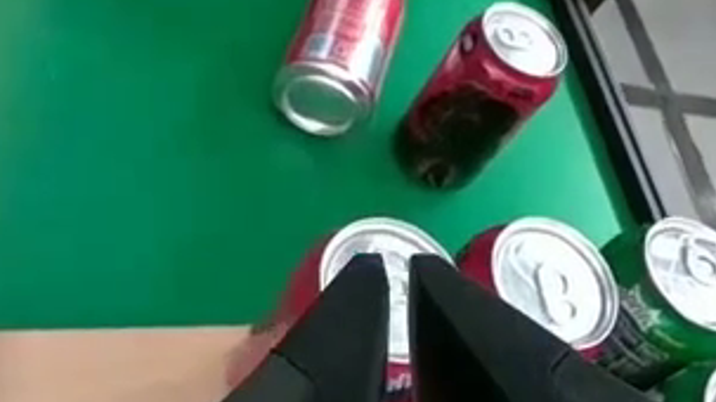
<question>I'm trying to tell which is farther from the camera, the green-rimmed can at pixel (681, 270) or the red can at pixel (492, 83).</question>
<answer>the red can</answer>
